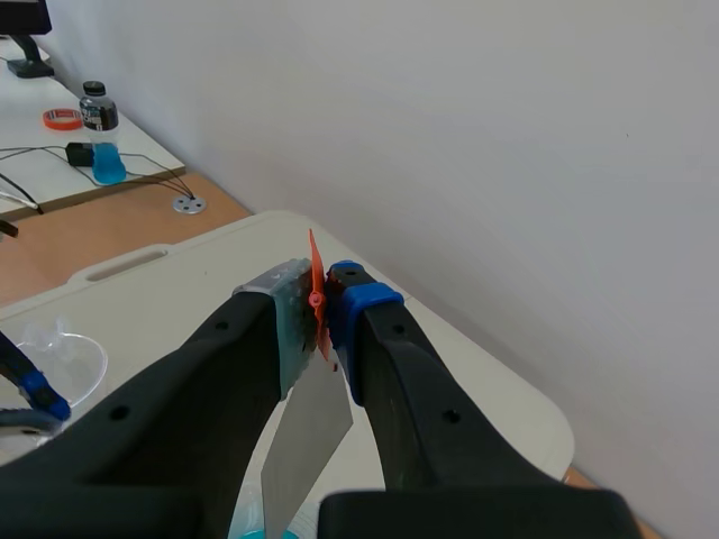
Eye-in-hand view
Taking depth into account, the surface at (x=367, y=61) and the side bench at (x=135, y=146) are 0.759 metres apart.
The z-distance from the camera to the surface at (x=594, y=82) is 0.501 metres.
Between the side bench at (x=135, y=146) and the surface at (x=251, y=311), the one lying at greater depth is the side bench at (x=135, y=146).
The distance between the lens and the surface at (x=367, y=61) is 0.684 metres.
